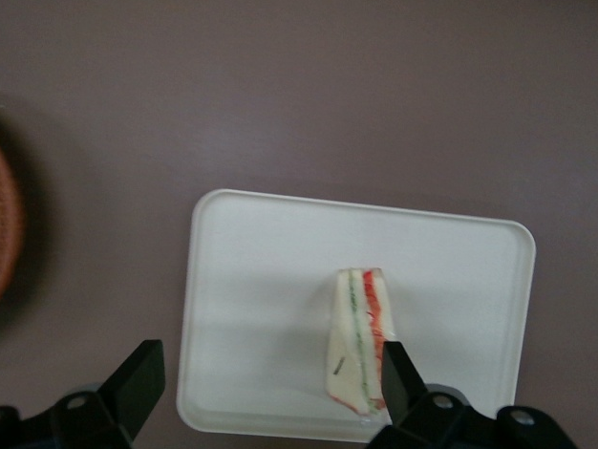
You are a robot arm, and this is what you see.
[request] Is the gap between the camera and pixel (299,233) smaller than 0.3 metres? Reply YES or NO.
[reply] NO
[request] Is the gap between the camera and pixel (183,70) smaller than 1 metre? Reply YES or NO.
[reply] YES
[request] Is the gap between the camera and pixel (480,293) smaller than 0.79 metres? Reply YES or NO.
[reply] YES
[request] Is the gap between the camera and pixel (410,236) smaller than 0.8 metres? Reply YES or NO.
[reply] YES
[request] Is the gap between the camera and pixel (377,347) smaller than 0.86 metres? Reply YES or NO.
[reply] YES
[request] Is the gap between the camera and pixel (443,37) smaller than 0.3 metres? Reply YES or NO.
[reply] NO
